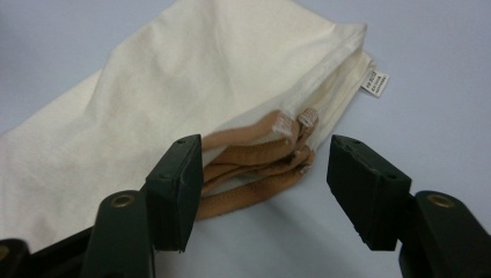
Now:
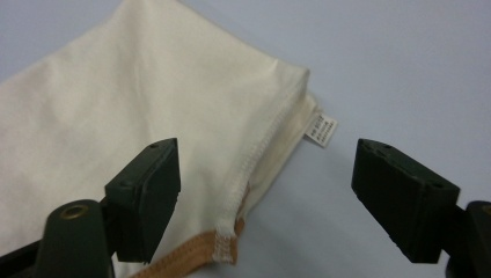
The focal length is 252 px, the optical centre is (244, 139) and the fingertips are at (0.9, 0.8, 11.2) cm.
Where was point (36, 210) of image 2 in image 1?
[153, 139]
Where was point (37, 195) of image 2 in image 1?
[153, 127]
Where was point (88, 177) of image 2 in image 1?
[188, 117]
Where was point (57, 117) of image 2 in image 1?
[162, 68]
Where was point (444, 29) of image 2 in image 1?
out of view
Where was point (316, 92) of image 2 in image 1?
[371, 49]
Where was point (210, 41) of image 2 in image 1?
[275, 8]
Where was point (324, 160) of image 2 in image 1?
[378, 108]
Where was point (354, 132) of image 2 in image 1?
[403, 85]
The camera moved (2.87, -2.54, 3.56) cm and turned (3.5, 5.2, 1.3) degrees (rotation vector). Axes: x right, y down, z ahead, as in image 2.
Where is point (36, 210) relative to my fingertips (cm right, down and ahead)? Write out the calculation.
In image 1: (153, 139)
Lens distortion: small
Without the rotation = (153, 139) rotated by (-3.5, -5.2, -1.3) degrees = (126, 157)
Parallax in x = 126 - 36 = 90 px
Pixels from centre = 126 - 244 = -118 px
Depth = (focal length * move right - pixels from centre * move ahead) / parallax = (252 * 2.87 - (-118) * 3.56) / 90 = (723.24 - (-420.08)) / 90 = 1143.32 / 90 = 12.7 cm
Right of the camera = (x - centre x) * depth / focal length = (36 - 244) * 12.7 / 252 = -10.5 cm
Down from the camera = (y - centre y) * depth / focal length = (210 - 139) * 12.7 / 252 = 3.6 cm
From the fingertips = (right, down, depth) - fingertips = (-10.5, 3.6, 12.7) - (0.9, 0.8, 11.2) = (-11.4, 2.8, 1.5) cm
Would closing now pinch that exact spot? no
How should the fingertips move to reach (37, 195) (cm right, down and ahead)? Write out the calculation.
In image 1: (153, 127)
Lens distortion: small
Without the rotation = (153, 127) rotated by (-3.5, -5.2, -1.3) degrees = (126, 145)
Parallax in x = 126 - 37 = 89 px
Pixels from centre = 126 - 244 = -118 px
Depth = (focal length * move right - pixels from centre * move ahead) / parallax = (252 * 2.87 - (-118) * 3.56) / 89 = (723.24 - (-420.08)) / 89 = 1143.32 / 89 = 12.8 cm
Right of the camera = (x - centre x) * depth / focal length = (37 - 244) * 12.8 / 252 = -10.5 cm
Down from the camera = (y - centre y) * depth / focal length = (195 - 139) * 12.8 / 252 = 2.8 cm
From the fingertips = (right, down, depth) - fingertips = (-10.5, 2.8, 12.8) - (0.9, 0.8, 11.2) = (-11.4, 2.0, 1.6) cm
Would closing now pinch that exact spot? no
